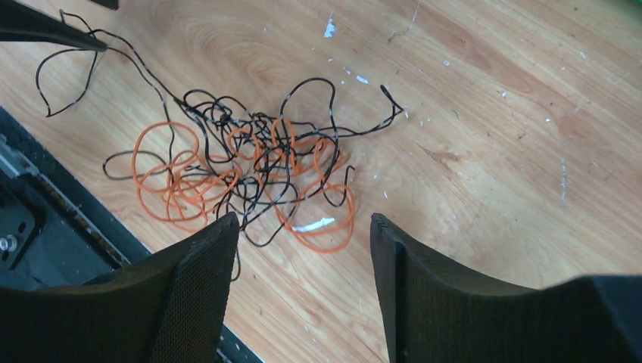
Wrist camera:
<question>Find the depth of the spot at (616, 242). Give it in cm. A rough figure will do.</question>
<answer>Its depth is about 19 cm.</answer>
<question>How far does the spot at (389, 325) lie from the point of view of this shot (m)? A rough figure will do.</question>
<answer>Roughly 0.11 m.</answer>
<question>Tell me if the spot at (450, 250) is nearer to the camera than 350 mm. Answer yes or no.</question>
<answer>yes</answer>
